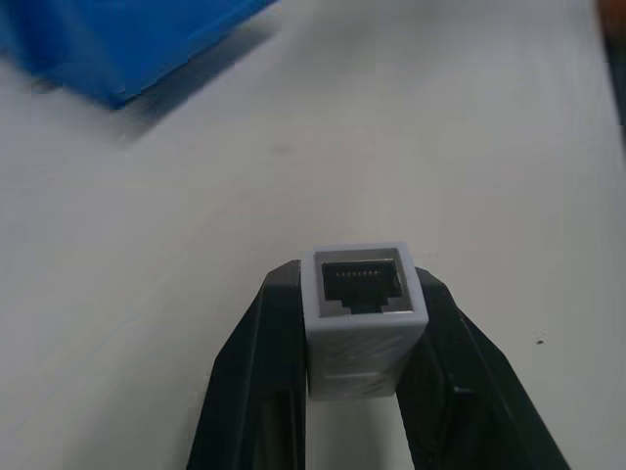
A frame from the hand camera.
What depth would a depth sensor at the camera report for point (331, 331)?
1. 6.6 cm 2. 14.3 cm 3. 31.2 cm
1. 6.6 cm
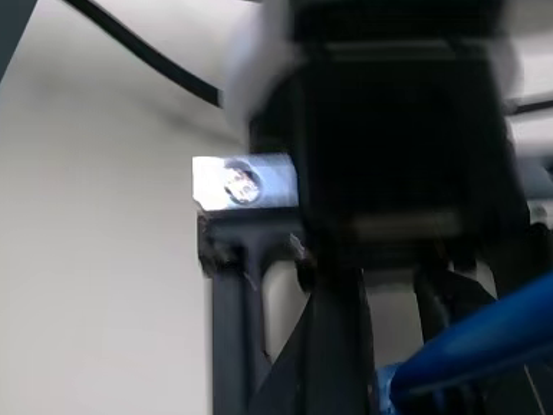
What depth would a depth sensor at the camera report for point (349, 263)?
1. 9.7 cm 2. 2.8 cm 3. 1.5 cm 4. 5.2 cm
1. 9.7 cm
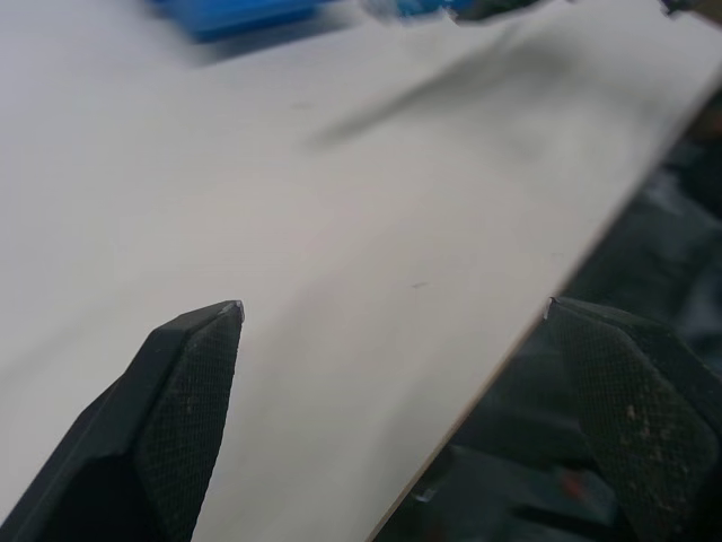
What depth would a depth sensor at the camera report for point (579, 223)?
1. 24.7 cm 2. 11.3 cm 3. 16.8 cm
1. 24.7 cm
